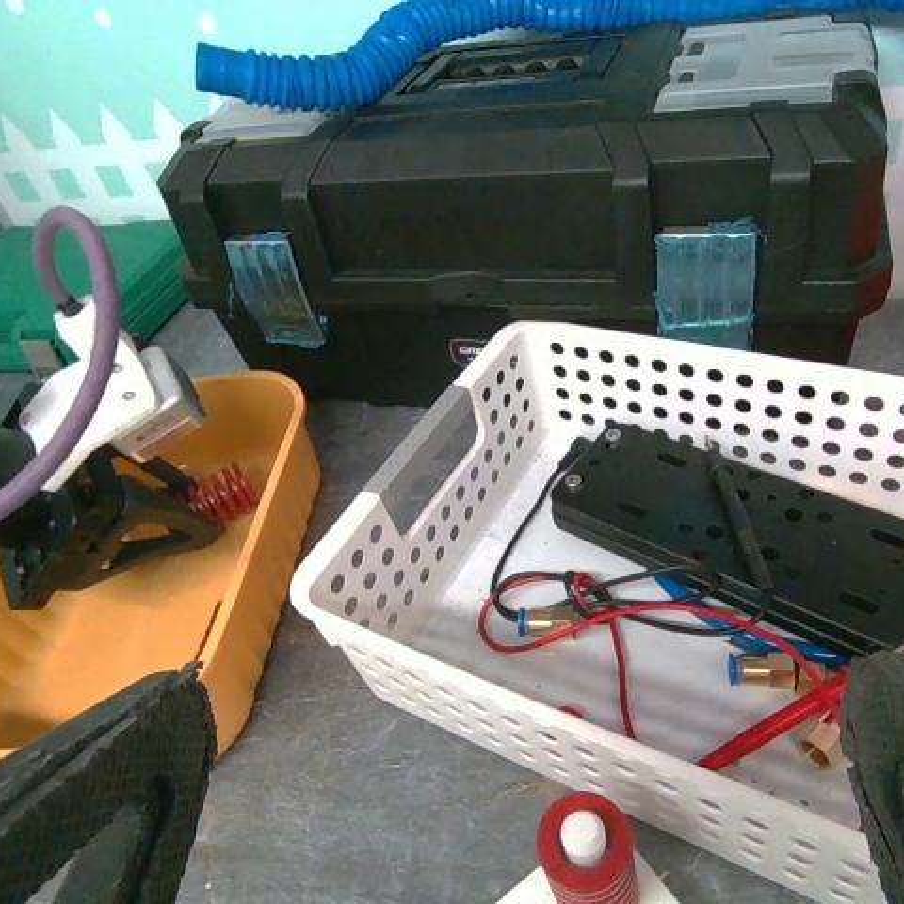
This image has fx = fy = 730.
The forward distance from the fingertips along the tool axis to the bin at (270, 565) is 21.7 centimeters.
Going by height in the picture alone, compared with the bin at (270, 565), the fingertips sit lower.
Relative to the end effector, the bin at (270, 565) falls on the left.
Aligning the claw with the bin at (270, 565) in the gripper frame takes 11.6 centimeters left and 13.7 centimeters down.
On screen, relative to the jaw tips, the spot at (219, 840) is lower.
